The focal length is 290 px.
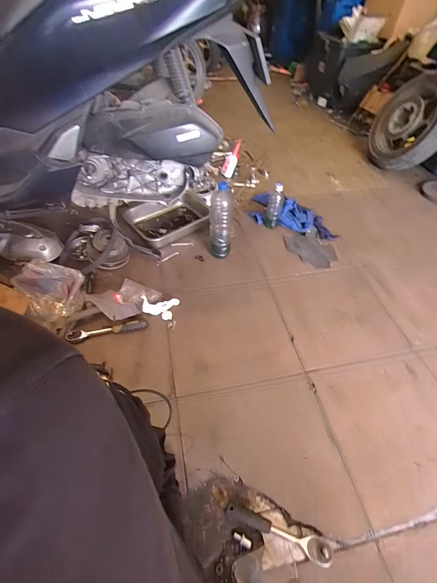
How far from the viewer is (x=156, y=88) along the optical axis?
36.46 inches

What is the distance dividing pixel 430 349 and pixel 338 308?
1.023 ft

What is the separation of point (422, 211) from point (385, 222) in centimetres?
22.6

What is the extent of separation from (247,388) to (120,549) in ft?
2.543

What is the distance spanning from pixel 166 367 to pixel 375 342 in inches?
27.50

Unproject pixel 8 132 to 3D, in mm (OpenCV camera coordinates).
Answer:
(-561, -425, 777)

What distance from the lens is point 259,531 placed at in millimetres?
633

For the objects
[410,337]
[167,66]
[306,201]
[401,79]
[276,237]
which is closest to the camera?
[167,66]

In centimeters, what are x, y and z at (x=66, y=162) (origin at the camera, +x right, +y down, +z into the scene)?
(-43.6, -37.2, 83.5)

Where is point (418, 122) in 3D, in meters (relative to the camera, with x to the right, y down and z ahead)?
(1.079, -0.911, 1.565)

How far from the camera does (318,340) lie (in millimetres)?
989

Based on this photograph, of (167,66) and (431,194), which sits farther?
(431,194)

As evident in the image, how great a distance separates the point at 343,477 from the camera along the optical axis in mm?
735

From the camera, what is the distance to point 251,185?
61.04 inches

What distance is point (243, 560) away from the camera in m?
0.612

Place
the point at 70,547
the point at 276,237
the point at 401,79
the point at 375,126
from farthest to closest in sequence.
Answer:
the point at 401,79
the point at 375,126
the point at 276,237
the point at 70,547

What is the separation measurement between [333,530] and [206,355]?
529 millimetres

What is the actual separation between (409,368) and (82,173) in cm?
126.6

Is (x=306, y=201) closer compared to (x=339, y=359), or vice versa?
(x=339, y=359)

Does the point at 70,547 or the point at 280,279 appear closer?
the point at 70,547

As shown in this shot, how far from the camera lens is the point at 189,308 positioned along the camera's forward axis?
1032mm

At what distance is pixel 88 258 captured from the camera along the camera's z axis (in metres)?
1.108

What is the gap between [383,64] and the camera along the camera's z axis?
2040 millimetres
